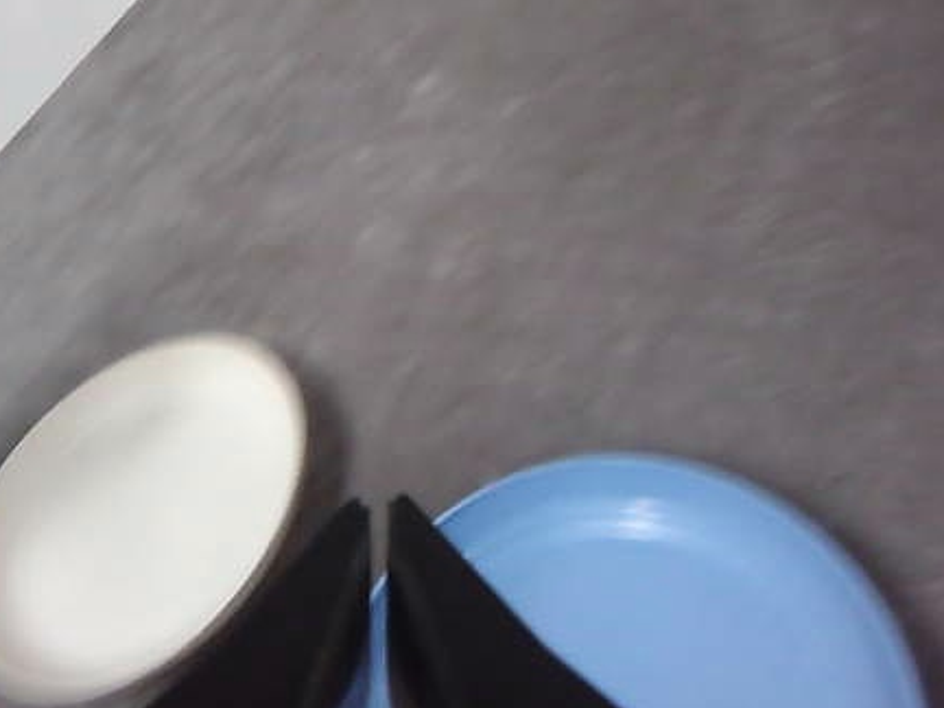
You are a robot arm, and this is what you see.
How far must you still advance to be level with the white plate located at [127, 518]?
33.2 centimeters
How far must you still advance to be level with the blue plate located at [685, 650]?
17.9 centimeters
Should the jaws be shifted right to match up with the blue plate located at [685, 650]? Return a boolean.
true
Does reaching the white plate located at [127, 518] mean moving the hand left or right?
left
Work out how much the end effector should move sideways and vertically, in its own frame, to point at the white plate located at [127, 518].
12.8 centimeters left and 22.3 centimeters down
